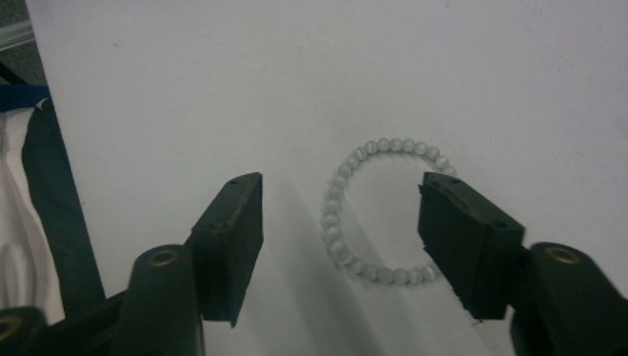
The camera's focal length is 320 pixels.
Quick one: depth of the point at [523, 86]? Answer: 0.163 m
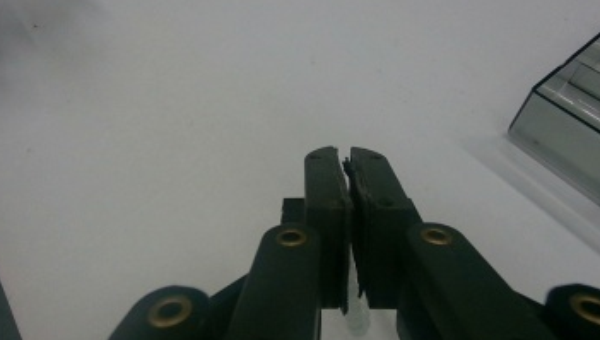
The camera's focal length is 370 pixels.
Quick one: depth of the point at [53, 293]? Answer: 0.188 m
